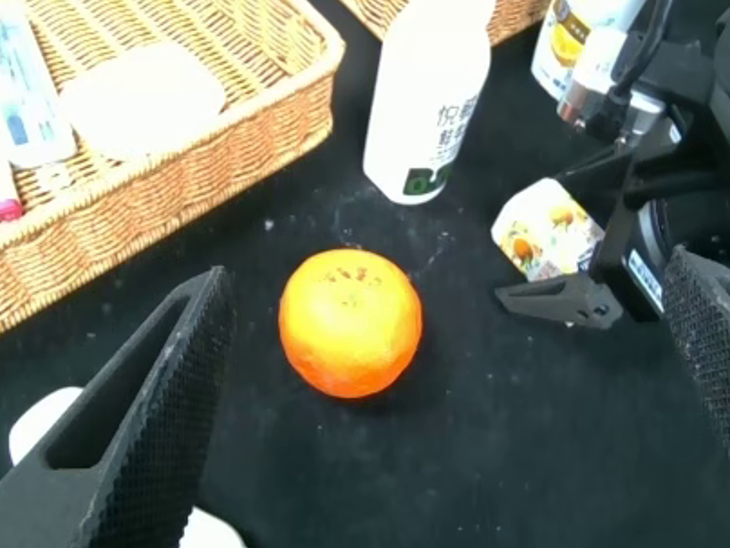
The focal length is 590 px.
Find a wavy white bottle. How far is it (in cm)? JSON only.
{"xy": [434, 55], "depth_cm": 29.3}
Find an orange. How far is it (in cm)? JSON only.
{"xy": [349, 306], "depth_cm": 27.0}
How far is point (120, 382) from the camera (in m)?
0.087
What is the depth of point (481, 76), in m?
0.307
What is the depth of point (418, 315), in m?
0.290
